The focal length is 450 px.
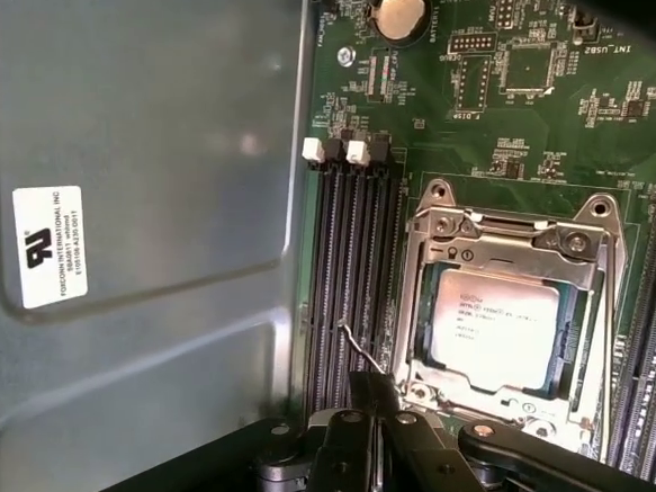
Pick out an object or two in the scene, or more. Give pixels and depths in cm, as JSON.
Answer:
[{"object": "motherboard", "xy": [515, 98], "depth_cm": 15.6}]

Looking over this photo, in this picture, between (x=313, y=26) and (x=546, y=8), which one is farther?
(x=313, y=26)

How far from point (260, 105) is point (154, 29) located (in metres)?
0.051

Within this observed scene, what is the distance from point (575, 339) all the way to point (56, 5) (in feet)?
0.592

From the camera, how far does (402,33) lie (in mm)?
167

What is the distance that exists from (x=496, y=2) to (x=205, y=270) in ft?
0.463

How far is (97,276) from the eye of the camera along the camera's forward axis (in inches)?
4.92

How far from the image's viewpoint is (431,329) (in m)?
0.173

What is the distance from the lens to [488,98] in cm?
16.0

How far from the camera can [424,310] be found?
0.175 metres

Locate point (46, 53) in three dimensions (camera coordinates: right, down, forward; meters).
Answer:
(-0.066, -0.045, 0.105)

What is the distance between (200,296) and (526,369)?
0.120 meters

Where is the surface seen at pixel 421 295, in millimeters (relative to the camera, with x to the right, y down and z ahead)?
(37, 20, 176)

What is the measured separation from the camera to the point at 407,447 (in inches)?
3.85

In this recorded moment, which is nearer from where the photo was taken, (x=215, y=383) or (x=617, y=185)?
(x=617, y=185)

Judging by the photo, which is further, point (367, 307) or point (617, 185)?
point (367, 307)

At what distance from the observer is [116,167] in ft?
0.410

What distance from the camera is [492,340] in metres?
0.161
